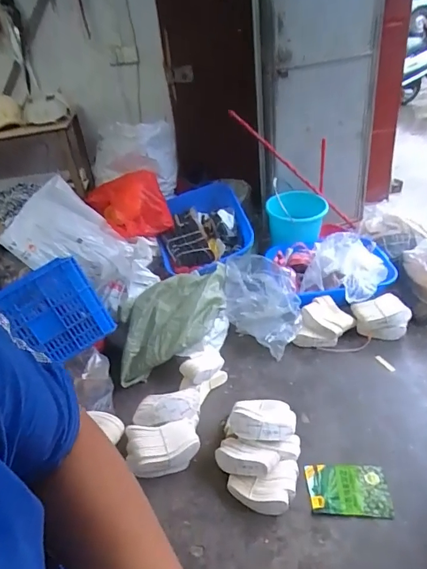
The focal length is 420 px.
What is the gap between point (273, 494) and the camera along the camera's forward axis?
1344 millimetres

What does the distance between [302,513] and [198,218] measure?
1847 millimetres

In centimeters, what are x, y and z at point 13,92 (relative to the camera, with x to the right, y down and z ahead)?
(-118.5, -113.5, 249.7)

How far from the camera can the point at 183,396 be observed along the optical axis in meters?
1.61

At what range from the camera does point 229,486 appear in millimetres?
1427

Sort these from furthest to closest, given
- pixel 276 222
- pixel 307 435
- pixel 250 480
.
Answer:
pixel 276 222 → pixel 307 435 → pixel 250 480

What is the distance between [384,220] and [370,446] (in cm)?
141.0

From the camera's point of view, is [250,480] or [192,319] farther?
[192,319]

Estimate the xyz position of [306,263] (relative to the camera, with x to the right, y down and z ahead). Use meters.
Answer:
(0.537, -0.122, 2.441)

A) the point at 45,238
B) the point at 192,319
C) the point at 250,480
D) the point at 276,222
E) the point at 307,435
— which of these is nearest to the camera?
the point at 250,480

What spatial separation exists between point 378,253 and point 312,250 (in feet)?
1.20

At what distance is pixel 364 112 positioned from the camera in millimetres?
2624

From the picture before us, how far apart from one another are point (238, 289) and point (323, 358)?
54.5 centimetres

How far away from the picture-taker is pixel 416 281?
206.5 cm

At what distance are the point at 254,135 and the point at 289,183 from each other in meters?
0.39

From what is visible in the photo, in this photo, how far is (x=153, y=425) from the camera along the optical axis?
5.056 feet

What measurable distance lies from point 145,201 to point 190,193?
0.33m

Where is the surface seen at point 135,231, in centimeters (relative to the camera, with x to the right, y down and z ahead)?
(-45.7, -30.7, 246.1)

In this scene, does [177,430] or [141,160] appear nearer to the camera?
[177,430]

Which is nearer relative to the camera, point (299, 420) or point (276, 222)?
point (299, 420)

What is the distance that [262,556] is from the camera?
1.27 m

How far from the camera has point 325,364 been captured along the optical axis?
6.370ft

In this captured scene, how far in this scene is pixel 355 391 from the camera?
1817mm
